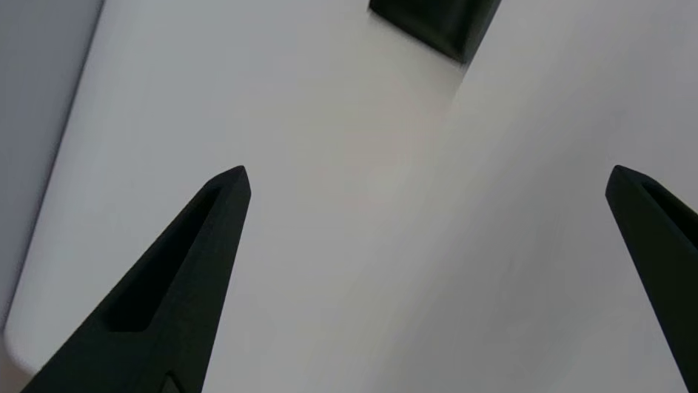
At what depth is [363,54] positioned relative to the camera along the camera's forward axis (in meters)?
0.314

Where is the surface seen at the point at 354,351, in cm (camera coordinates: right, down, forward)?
(0.5, 11.3, 34.8)

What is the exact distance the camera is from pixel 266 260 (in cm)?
35.8

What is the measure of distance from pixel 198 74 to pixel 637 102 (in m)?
0.292

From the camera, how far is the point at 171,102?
36.3 centimetres

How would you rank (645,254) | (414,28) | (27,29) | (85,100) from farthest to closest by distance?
(85,100) → (27,29) → (414,28) → (645,254)

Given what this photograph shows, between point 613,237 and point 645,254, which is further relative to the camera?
point 613,237

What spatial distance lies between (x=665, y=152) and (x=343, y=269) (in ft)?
0.726

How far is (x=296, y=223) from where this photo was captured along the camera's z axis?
347mm

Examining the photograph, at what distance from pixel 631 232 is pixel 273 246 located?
0.912ft

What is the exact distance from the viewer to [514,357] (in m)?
0.313

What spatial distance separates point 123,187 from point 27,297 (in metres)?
0.141

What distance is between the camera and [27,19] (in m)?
0.315

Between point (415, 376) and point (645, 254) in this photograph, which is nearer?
point (645, 254)

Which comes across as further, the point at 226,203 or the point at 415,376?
the point at 415,376

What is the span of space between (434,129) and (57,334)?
1.196ft

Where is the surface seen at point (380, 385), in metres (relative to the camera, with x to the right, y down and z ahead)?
(0.023, 0.138, 0.346)

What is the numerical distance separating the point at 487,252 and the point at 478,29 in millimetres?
140

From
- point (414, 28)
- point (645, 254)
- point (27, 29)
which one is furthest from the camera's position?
point (27, 29)

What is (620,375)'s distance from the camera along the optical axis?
293 mm

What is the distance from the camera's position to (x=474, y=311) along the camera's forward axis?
317mm

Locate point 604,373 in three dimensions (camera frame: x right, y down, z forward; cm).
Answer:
(16.8, 11.7, 29.6)

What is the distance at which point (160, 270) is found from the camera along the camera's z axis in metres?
0.091
